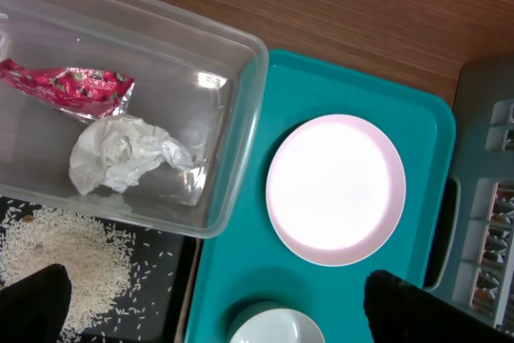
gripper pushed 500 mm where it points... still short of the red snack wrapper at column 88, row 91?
Nope.

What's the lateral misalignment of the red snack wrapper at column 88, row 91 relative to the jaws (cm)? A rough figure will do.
14 to the left

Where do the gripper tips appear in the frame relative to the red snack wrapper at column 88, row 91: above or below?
Below.

